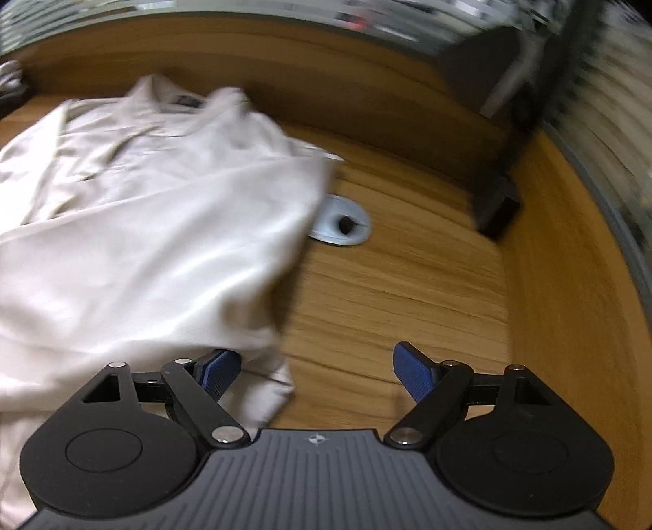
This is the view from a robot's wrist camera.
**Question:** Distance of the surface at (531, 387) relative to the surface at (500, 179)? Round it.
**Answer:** About 27 cm.

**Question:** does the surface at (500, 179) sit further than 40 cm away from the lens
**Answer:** No.

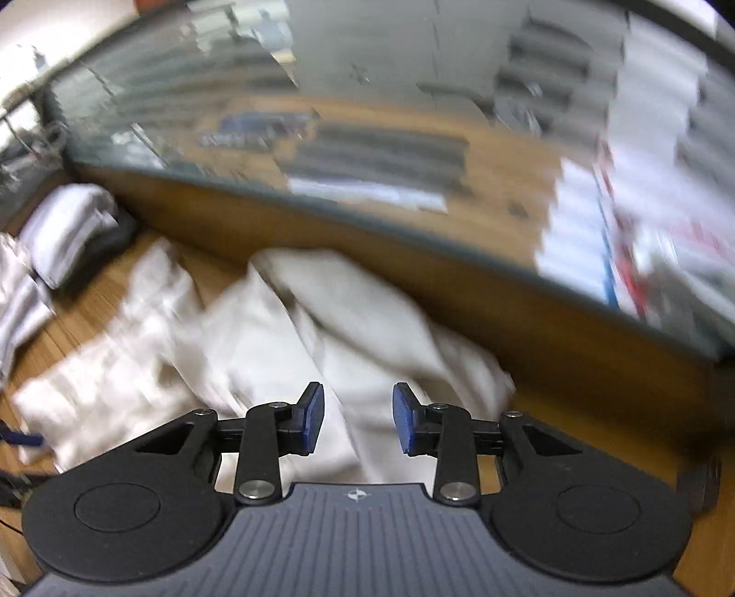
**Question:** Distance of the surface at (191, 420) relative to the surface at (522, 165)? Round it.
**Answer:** About 23 cm.

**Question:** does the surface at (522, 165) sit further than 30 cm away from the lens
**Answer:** No.

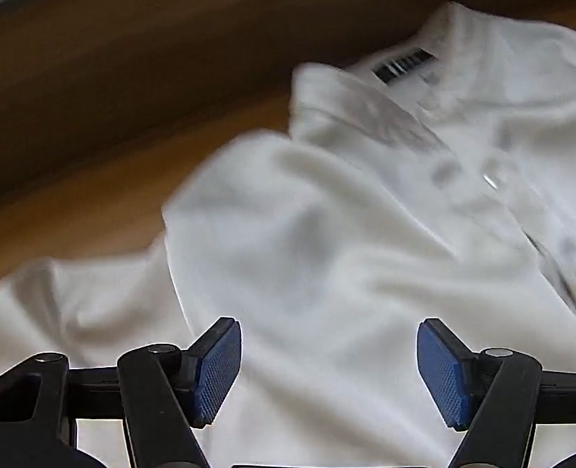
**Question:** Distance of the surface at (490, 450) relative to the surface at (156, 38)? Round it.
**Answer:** About 31 cm.

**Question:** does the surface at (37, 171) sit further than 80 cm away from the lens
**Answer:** No.

